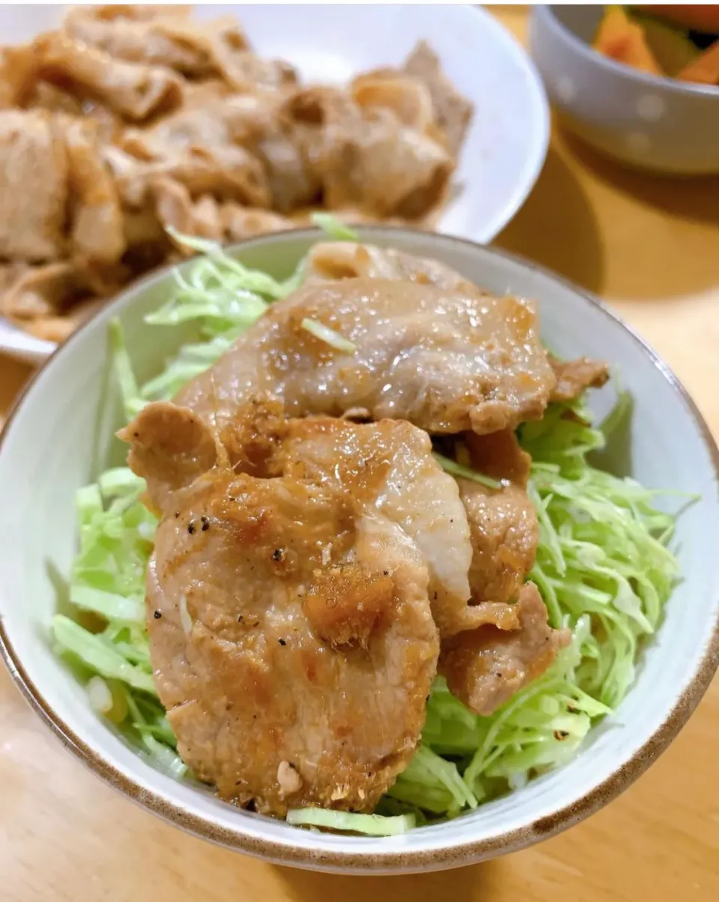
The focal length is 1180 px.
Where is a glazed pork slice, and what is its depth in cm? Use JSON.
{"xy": [294, 599], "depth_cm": 20.7}
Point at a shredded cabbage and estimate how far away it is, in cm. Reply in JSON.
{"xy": [458, 744], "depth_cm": 22.2}
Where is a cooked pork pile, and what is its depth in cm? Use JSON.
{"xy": [345, 528], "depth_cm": 20.9}
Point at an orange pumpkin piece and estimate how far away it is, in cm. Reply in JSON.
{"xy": [625, 42], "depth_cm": 38.1}
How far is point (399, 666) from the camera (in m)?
0.20
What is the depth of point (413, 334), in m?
0.23
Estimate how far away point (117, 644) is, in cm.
22.8
